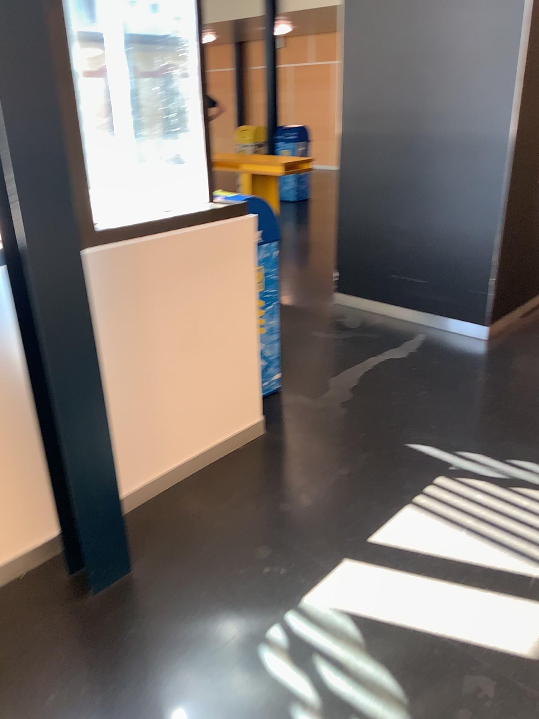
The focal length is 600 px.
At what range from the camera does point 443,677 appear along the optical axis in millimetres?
1667

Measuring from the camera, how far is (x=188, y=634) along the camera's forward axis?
1826mm

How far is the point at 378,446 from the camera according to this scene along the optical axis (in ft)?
9.10

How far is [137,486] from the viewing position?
7.90ft

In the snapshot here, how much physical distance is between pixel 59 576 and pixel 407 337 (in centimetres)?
267

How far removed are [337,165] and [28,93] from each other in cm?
307

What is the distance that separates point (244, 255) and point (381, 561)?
4.54 feet

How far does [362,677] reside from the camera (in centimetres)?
167

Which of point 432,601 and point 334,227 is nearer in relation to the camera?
point 432,601

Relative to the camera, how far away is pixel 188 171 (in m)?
2.41

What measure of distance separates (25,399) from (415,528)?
4.79ft

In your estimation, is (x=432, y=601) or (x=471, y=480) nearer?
(x=432, y=601)

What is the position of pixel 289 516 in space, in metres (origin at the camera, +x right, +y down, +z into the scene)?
(0.08, 0.65, 2.33)

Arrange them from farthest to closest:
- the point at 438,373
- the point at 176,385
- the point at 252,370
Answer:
the point at 438,373 > the point at 252,370 > the point at 176,385

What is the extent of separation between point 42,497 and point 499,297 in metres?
2.96

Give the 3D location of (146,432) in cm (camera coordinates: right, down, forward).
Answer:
(-49, 32, 239)

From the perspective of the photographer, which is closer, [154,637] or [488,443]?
[154,637]

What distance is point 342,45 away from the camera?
152 inches

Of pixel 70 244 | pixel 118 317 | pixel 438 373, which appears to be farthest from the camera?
pixel 438 373

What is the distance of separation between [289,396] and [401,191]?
1.65m

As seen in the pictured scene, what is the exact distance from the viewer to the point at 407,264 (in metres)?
4.08

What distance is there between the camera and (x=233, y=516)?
2342 millimetres

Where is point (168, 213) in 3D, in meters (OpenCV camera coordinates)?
(-0.40, -0.55, 2.38)
